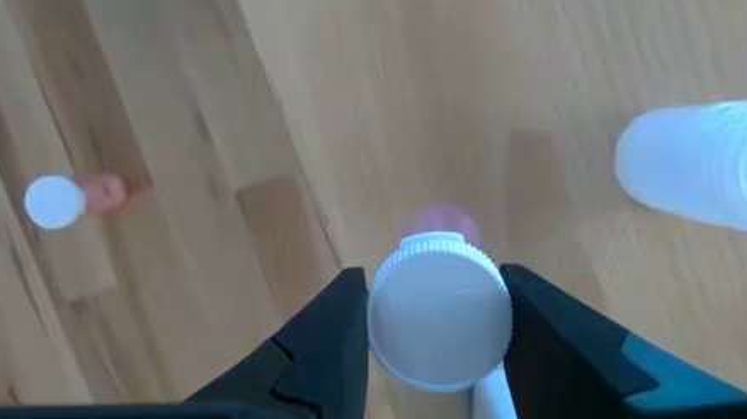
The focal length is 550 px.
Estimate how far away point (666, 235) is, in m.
0.188
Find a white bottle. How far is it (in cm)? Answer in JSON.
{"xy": [737, 166], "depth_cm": 12.6}
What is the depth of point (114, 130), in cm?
33.2
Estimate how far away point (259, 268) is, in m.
0.342
